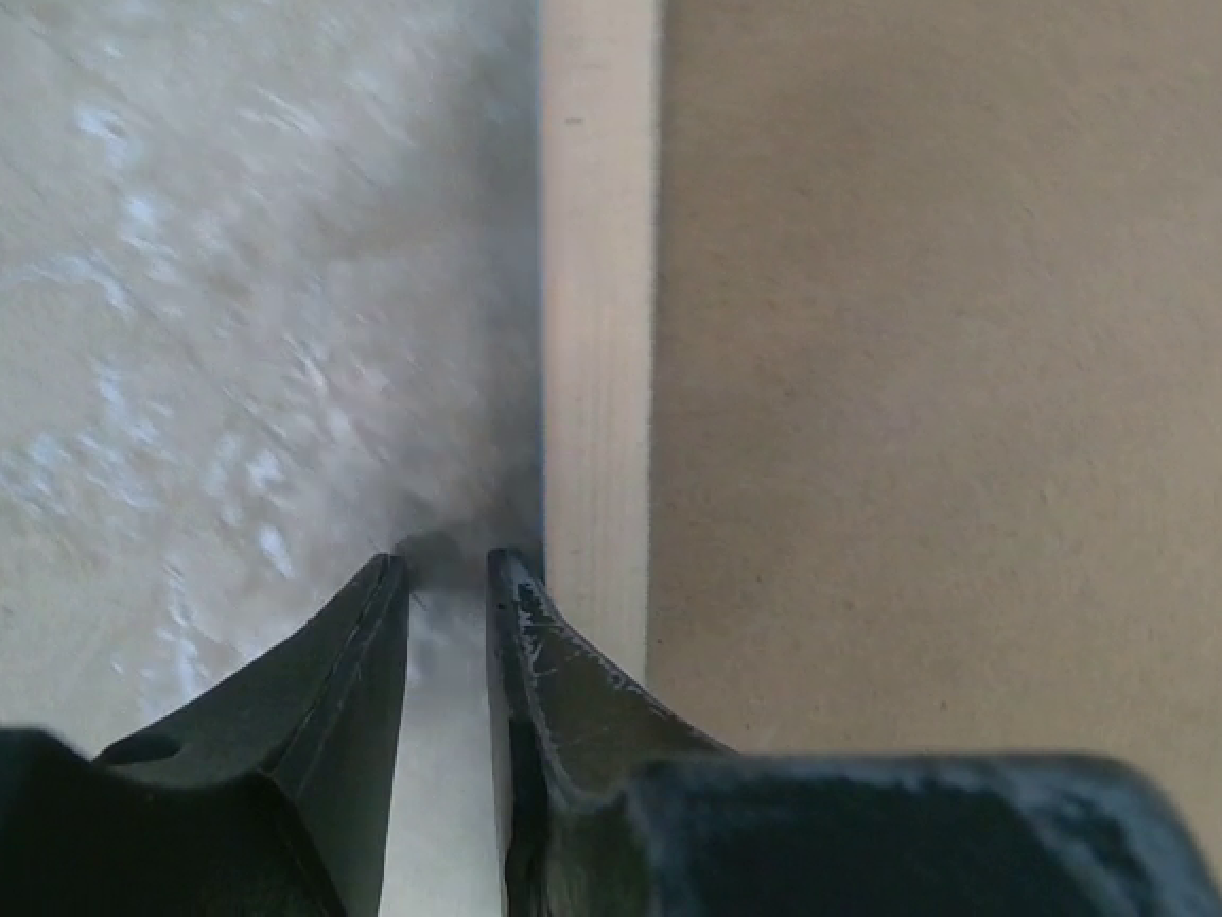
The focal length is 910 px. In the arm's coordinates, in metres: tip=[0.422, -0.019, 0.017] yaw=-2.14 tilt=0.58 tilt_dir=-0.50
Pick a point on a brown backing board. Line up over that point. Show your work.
Brown backing board: at (1017, 385)
Where the gripper would land: (451, 562)
Offset right in the picture: about 0.088 m
Offset up in the picture: about 0.031 m
Picture right, in the arm's axes = (cos(yaw), sin(yaw)) = (cos(-2.14), sin(-2.14)) = (-0.539, -0.842)
Picture up, in the arm's axes = (-sin(yaw), cos(yaw)) = (0.842, -0.539)
Move = offset right * picture right + offset up * picture up = 0.088 * (-0.539, -0.842) + 0.031 * (0.842, -0.539) = (-0.021, -0.091) m
Target = tip + move = (0.422, -0.019) + (-0.021, -0.091) = (0.401, -0.110) m
Length of the move = sqrt((-0.021)^2 + (-0.091)^2) = 0.093 m
Already lined up (within 0.02 m)? 0.093 >= 0.02, so no
